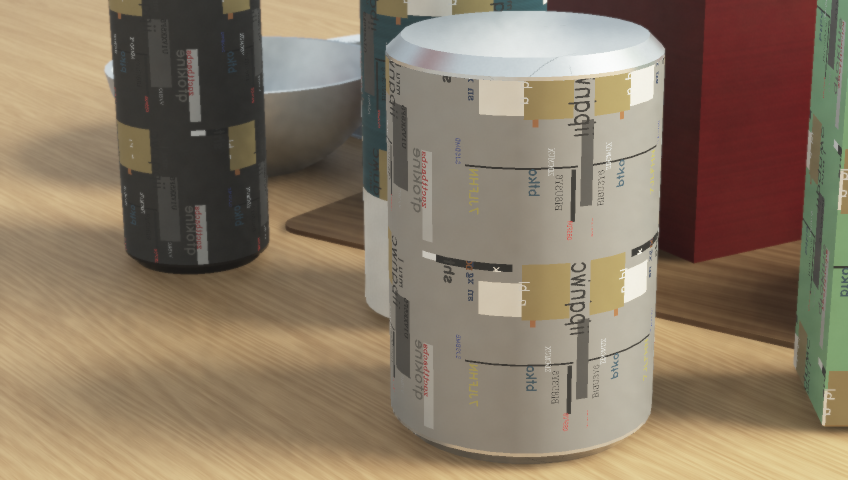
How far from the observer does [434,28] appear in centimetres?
44.1

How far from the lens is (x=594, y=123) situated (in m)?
0.407

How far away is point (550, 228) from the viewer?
0.413 metres

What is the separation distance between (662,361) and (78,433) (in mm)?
177

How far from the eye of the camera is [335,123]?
0.688 meters

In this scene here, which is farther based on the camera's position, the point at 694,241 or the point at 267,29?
the point at 267,29

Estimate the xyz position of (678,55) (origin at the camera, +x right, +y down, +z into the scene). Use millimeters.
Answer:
(89, -65, 575)

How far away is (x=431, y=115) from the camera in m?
0.413

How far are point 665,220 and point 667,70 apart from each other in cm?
5.5

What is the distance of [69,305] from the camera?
55.7 centimetres

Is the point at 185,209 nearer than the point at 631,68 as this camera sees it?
No

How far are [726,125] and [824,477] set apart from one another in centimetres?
18.2

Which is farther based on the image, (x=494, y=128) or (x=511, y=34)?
(x=511, y=34)

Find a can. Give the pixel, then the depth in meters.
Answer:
(523,231), 0.413 meters

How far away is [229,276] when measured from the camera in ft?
1.916

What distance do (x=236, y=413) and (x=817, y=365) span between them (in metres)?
0.165

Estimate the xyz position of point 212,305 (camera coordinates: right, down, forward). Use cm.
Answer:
(-7.2, 2.2, 55.6)

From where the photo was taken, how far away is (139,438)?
45.5cm
